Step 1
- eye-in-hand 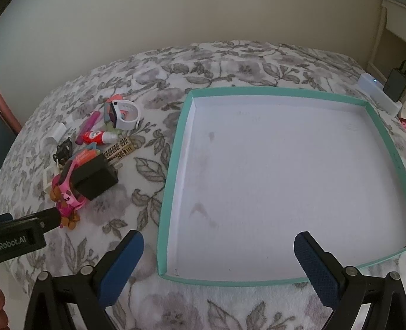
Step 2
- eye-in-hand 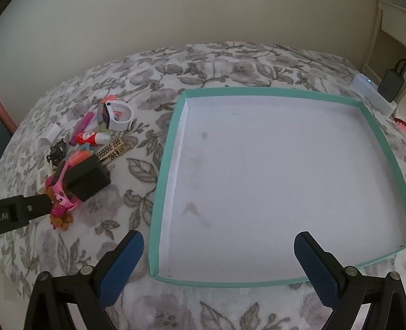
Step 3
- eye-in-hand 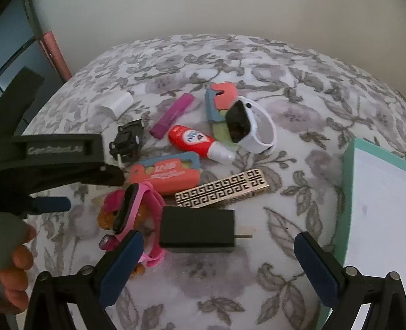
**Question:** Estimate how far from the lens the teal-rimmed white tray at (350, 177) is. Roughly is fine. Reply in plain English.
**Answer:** The teal-rimmed white tray at (350, 177) sits about 12 centimetres away.

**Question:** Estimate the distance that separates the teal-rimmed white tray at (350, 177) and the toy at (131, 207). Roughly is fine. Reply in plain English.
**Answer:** Just about 18 centimetres.

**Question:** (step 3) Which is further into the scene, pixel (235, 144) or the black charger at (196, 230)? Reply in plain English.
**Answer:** Pixel (235, 144), by depth.

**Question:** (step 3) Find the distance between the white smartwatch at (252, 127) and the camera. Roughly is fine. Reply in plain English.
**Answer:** About 15 centimetres.

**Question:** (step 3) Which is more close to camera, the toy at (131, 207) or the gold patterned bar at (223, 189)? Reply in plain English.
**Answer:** Pretty sure it's the toy.

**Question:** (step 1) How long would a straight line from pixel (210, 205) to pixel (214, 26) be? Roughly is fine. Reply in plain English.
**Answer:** Roughly 50 centimetres.

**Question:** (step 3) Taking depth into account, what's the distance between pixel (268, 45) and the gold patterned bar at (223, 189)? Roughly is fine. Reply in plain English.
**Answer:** Straight line: 37 centimetres.

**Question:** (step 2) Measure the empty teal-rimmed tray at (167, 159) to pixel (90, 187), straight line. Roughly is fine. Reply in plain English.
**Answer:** roughly 11 centimetres

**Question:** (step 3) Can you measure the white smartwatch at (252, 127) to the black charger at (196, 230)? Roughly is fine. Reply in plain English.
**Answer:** Roughly 10 centimetres in a straight line.

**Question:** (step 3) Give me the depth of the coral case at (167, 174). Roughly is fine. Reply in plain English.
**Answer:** The coral case at (167, 174) sits about 16 centimetres away.

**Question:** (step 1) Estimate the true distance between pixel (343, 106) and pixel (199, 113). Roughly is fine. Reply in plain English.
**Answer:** That's roughly 23 centimetres.

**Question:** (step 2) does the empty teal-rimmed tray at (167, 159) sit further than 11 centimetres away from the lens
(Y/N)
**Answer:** Y.

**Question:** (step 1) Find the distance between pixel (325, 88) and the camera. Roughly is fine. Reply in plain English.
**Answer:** Estimated at 26 centimetres.

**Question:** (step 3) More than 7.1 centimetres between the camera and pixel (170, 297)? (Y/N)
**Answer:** Y.

